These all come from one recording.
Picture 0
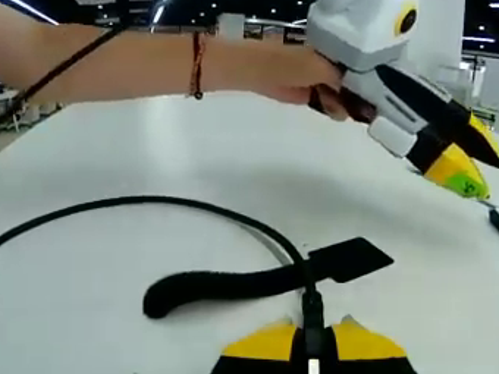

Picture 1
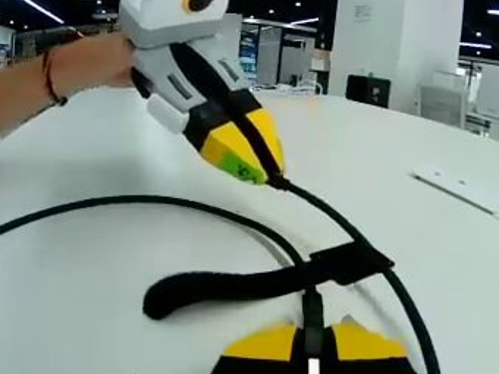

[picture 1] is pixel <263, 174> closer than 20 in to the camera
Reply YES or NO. YES
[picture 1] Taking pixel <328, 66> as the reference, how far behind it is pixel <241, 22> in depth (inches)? by 70.3 in
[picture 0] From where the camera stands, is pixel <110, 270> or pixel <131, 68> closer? I'd say pixel <110, 270>.
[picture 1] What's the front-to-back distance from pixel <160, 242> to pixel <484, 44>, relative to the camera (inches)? Pixel <484, 44> sits 150.1 in further back.
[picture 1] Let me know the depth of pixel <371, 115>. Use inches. Its depth is about 32.7 in.
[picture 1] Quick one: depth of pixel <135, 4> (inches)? Maybe 7.0 in.
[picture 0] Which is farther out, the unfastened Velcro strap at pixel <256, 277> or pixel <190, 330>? The unfastened Velcro strap at pixel <256, 277>, by depth.
